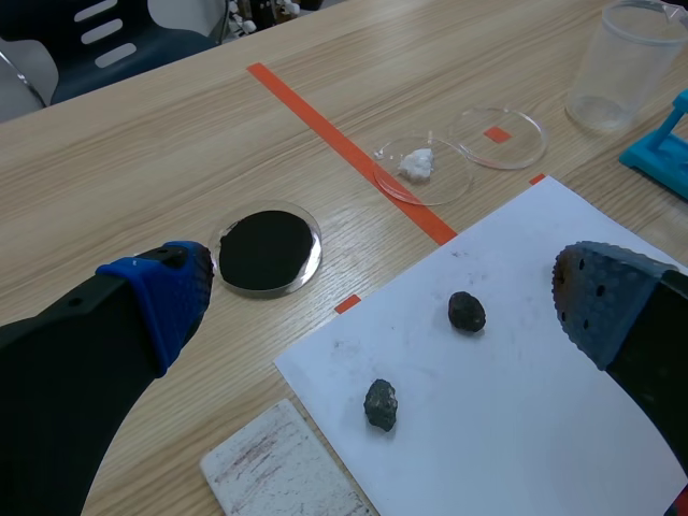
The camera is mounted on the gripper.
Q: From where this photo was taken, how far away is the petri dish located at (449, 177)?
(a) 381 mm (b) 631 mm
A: a
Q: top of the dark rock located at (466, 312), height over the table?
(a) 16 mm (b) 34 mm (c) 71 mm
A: a
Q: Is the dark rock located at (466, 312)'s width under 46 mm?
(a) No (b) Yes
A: b
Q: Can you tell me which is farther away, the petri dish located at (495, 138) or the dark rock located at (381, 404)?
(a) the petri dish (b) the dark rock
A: a
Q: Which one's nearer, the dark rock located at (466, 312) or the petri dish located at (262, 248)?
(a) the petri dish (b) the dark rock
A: b
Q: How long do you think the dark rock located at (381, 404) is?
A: 27 mm
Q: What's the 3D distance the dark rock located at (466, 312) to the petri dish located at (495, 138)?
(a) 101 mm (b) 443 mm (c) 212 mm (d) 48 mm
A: c
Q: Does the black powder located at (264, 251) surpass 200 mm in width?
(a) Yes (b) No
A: b
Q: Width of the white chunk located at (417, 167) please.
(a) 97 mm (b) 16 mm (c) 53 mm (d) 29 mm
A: d
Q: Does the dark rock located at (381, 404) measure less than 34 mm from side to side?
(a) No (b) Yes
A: b
